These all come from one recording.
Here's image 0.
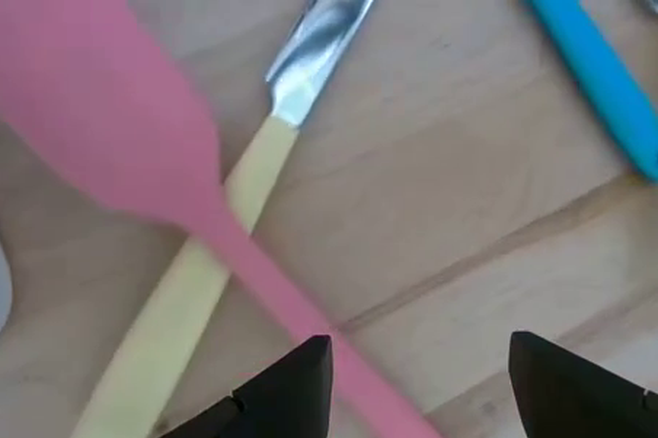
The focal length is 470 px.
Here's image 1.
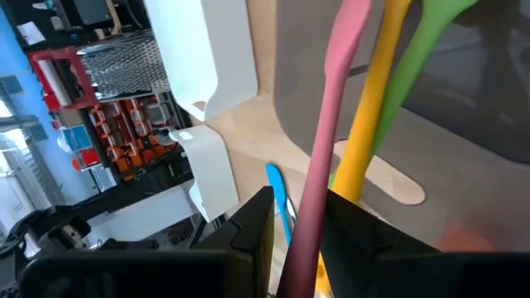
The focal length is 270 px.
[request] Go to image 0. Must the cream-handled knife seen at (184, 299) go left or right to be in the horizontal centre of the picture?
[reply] right
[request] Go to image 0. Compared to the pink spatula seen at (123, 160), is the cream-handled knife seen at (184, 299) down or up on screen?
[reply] down
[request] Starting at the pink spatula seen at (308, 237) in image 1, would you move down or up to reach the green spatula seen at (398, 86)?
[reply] up
